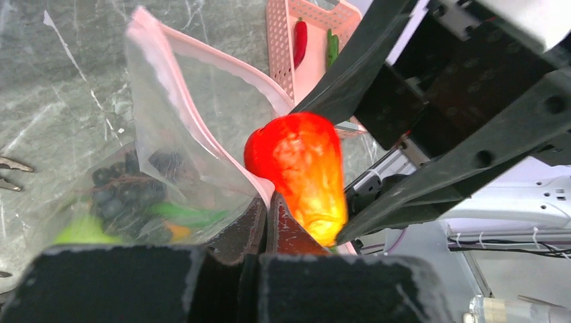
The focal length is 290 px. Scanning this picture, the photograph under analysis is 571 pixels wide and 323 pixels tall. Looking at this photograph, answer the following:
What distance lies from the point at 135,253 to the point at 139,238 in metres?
0.364

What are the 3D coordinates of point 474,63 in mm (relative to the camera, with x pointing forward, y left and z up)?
(147, -97, 51)

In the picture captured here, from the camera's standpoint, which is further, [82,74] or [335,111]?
[82,74]

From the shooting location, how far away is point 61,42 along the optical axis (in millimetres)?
369

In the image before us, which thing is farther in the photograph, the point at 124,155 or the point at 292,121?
the point at 124,155

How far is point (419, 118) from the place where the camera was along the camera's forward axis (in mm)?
187

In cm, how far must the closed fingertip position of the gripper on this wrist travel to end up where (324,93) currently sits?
7.0

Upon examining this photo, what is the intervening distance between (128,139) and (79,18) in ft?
0.585

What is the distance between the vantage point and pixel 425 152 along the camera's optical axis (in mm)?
193

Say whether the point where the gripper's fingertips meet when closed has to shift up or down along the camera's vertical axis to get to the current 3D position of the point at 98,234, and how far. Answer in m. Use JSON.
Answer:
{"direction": "down", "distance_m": 0.066}

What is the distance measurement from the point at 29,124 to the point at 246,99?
11.30 inches

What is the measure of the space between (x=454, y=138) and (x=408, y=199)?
0.199 ft

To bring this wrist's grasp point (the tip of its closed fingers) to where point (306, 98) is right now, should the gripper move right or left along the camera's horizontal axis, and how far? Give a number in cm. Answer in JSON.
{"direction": "right", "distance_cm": 1.9}

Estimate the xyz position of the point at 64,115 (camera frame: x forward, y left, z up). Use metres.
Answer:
(0.351, 0.270, 0.059)

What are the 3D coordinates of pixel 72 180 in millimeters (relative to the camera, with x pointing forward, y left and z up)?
(340, 251, -20)

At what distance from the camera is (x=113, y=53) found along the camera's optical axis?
0.402 m

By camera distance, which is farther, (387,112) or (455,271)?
(455,271)

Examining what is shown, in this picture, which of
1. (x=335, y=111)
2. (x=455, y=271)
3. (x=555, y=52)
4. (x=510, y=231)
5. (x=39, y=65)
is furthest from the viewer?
(x=455, y=271)

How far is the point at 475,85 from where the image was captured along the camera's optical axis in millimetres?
149

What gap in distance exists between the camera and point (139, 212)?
0.360 metres

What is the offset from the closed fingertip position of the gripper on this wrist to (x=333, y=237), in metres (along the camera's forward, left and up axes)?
(0.002, -0.032, -0.021)

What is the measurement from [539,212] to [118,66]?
0.608m

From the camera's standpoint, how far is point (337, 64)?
174mm

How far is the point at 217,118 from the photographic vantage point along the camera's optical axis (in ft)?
1.524

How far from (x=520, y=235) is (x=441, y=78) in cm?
69.8

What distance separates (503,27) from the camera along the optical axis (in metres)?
0.135

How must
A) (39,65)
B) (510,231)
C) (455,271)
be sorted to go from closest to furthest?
(39,65) → (510,231) → (455,271)
